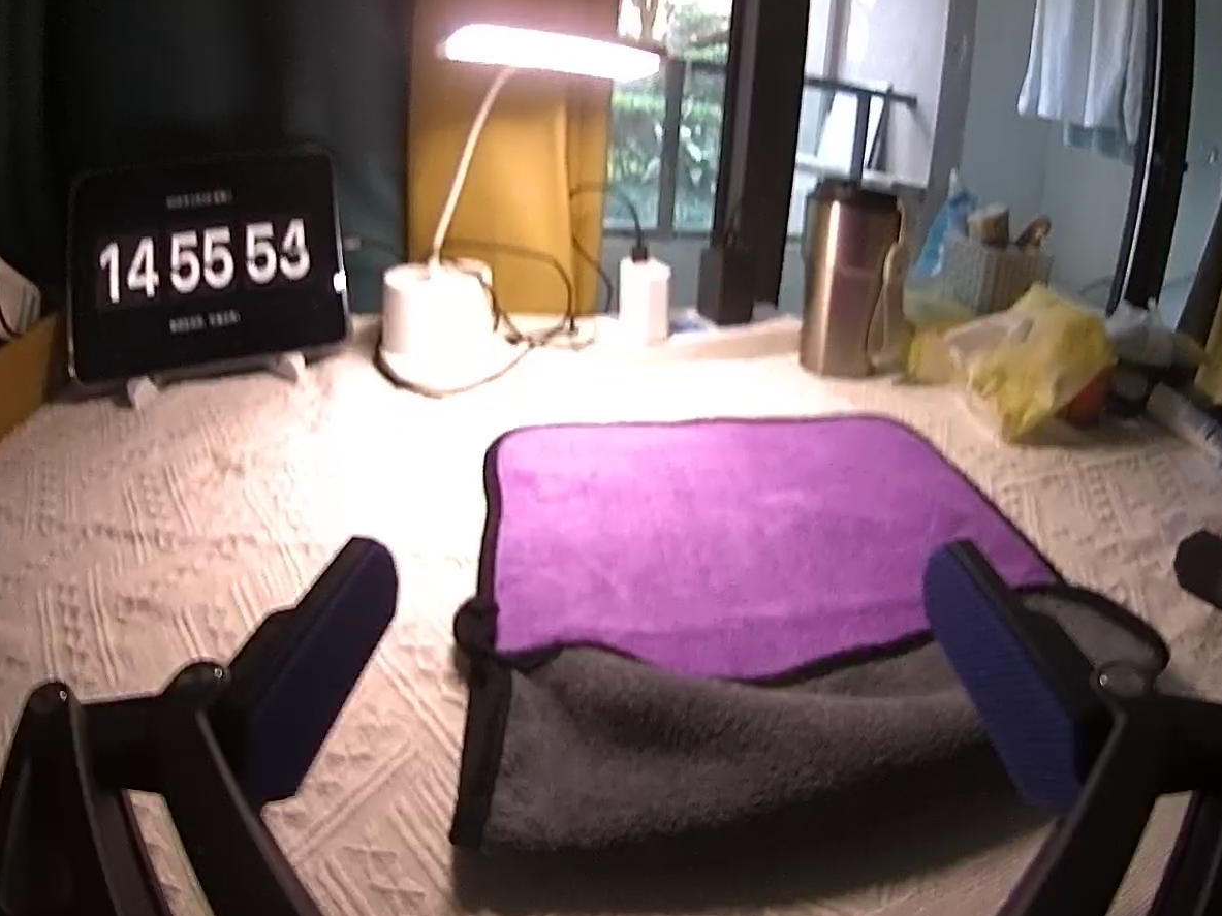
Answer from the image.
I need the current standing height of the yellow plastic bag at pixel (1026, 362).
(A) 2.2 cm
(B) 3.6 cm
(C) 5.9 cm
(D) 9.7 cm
(D) 9.7 cm
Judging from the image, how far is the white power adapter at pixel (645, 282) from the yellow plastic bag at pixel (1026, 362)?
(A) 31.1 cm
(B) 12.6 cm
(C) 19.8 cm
(A) 31.1 cm
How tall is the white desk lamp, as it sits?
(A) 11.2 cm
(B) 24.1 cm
(B) 24.1 cm
